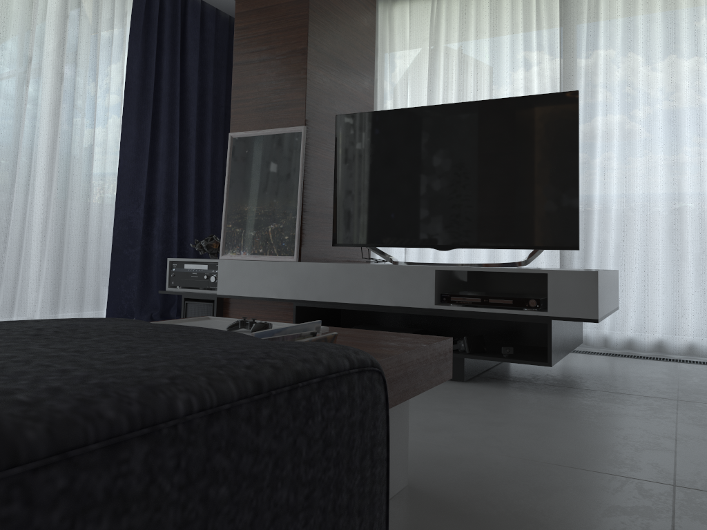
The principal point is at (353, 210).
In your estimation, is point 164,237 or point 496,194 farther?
point 164,237

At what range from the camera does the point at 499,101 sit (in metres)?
2.84

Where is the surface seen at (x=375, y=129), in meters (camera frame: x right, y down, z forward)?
(0.12, -0.42, 3.14)

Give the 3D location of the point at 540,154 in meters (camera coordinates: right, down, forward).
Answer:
(0.84, -0.25, 2.73)

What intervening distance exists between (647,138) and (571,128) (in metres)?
1.35

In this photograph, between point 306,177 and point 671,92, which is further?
point 671,92

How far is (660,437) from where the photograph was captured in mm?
1887

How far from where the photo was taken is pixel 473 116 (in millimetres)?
2894

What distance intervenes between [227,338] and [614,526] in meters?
1.30

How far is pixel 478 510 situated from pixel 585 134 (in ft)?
9.98

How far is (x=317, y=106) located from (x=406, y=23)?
5.59ft

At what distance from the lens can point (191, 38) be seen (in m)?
4.77

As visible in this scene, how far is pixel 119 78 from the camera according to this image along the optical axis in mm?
4193

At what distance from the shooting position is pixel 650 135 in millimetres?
3728

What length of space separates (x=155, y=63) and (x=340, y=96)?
169 cm

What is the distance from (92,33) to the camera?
3.99 m

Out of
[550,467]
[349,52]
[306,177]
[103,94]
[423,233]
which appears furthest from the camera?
[103,94]

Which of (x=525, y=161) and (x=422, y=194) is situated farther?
(x=422, y=194)

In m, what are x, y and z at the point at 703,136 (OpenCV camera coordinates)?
(2.06, -0.43, 3.60)

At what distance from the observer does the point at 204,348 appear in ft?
0.63

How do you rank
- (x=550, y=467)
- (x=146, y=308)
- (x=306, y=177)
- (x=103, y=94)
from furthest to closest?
(x=146, y=308), (x=103, y=94), (x=306, y=177), (x=550, y=467)

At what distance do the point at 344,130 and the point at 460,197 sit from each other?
738mm

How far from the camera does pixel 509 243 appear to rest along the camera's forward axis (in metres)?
2.77
